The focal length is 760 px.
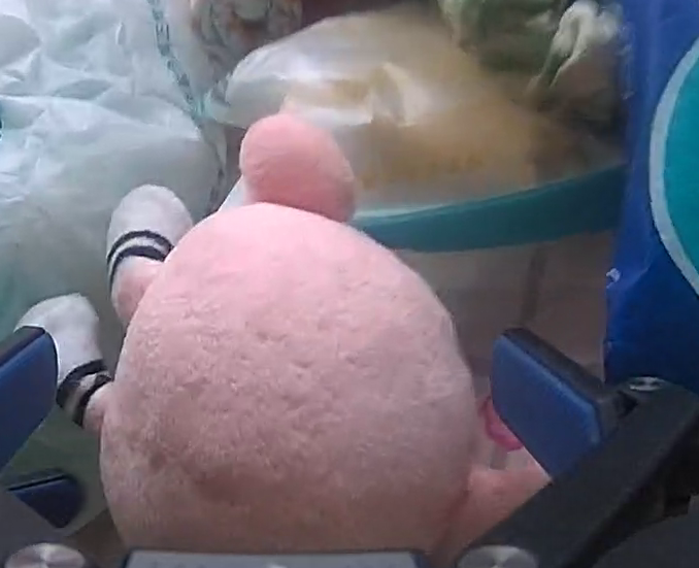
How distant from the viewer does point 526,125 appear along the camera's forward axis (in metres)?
0.187

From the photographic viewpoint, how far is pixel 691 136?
124mm

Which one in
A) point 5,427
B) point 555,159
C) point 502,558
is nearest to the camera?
point 502,558

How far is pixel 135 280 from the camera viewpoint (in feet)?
0.633

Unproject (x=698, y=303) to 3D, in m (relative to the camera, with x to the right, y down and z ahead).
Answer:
(0.059, 0.005, 0.123)

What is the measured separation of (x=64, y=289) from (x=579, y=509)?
17.4cm

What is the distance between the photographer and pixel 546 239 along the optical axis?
190 millimetres

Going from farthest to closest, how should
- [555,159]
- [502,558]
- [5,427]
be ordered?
[555,159] > [5,427] > [502,558]

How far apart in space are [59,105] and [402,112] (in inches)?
4.41

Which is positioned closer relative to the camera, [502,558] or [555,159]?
[502,558]

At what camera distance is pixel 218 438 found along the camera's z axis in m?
0.113

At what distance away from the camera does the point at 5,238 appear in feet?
0.662

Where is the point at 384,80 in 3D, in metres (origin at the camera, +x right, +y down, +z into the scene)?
(0.009, -0.051, 0.191)

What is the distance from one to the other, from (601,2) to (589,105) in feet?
0.084

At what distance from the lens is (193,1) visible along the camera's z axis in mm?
268

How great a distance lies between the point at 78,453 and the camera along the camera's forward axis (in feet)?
0.733

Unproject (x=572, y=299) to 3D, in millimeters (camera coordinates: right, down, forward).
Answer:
(58, 5, 197)

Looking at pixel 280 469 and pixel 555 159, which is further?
pixel 555 159

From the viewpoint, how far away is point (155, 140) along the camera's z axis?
238mm

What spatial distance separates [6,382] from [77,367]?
0.092 m

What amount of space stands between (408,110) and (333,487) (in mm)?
102

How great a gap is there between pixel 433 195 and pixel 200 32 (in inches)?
5.45
